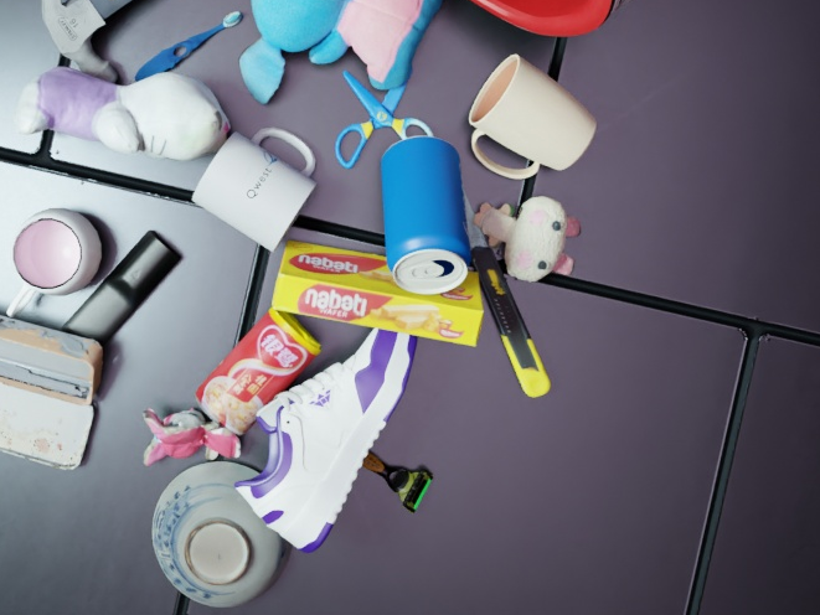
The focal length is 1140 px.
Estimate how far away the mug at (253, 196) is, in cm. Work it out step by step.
Edge pixels: (290, 132), (230, 226)
Actual size ≈ 11.3 cm
Size in the image = sqrt((290 - 230)^2 + (226 - 132)^2) = 112 px
Distance from the camera = focal length * actual size / size in the image = 1140 * 11.3 / 112 = 115.0 cm
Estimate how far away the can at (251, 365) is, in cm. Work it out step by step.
Edge pixels: (300, 323), (211, 421)
Actual size ≈ 13.4 cm
Size in the image = sqrt((300 - 211)^2 + (421 - 323)^2) = 132 px
Distance from the camera = focal length * actual size / size in the image = 1140 * 13.4 / 132 = 115.7 cm
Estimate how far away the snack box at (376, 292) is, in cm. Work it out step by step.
Edge pixels: (278, 274), (483, 311)
Actual size ≈ 20.6 cm
Size in the image = sqrt((483 - 278)^2 + (311 - 274)^2) = 208 px
Distance from the camera = focal length * actual size / size in the image = 1140 * 20.6 / 208 = 112.9 cm
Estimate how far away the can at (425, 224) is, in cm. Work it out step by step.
Edge pixels: (420, 135), (430, 294)
Actual size ≈ 15.4 cm
Size in the image = sqrt((430 - 420)^2 + (294 - 135)^2) = 159 px
Distance from the camera = focal length * actual size / size in the image = 1140 * 15.4 / 159 = 110.4 cm
